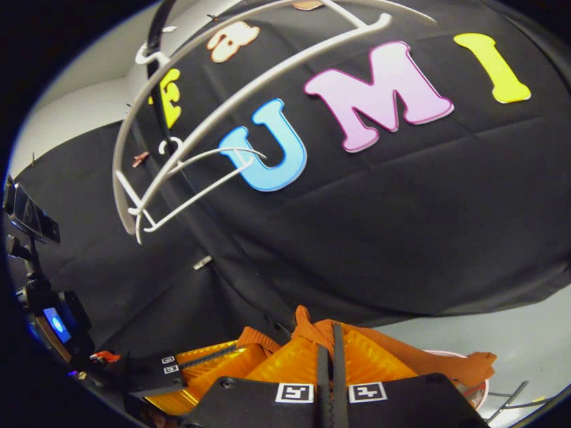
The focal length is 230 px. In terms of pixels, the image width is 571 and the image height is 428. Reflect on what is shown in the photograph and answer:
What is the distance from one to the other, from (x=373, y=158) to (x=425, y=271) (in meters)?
0.436

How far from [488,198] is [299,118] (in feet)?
1.944

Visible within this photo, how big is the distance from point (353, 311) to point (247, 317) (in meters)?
0.621

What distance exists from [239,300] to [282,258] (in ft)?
1.575

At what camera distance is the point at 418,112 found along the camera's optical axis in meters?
0.413

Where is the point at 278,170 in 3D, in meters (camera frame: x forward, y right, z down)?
(0.679, -0.026, -0.155)

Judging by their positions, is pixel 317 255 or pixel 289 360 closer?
pixel 289 360

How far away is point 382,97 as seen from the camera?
441 mm

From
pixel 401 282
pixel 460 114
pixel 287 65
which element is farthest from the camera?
pixel 401 282

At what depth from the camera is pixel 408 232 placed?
555 millimetres

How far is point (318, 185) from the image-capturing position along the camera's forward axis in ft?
2.084

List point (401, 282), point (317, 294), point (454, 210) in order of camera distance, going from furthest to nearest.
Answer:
point (317, 294) > point (401, 282) > point (454, 210)

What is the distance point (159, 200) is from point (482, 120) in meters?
1.410

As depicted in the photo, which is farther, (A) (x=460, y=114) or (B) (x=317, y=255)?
(B) (x=317, y=255)

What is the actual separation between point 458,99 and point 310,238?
66.3cm

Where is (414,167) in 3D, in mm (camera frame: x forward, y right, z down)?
(480, 321, -140)

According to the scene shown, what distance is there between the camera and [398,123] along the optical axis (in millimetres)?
453

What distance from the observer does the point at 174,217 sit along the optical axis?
3.500 ft

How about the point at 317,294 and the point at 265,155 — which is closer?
the point at 265,155

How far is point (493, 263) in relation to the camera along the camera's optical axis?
445mm

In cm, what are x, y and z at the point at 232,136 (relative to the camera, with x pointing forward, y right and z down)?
(70.7, -19.3, -30.0)

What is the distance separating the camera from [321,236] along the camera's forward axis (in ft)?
2.310

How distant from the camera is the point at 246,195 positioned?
0.788 m
